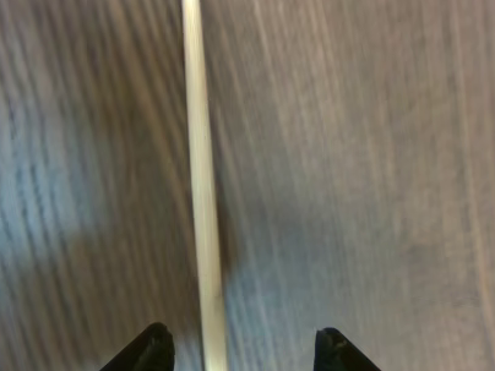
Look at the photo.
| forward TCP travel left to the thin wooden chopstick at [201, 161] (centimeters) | 5.3 |
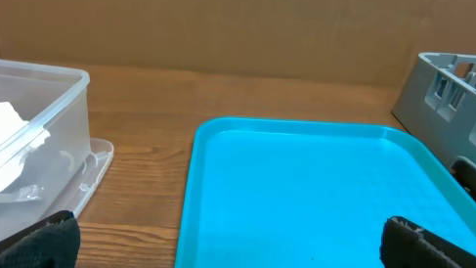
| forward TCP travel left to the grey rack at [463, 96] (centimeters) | 28.4 |
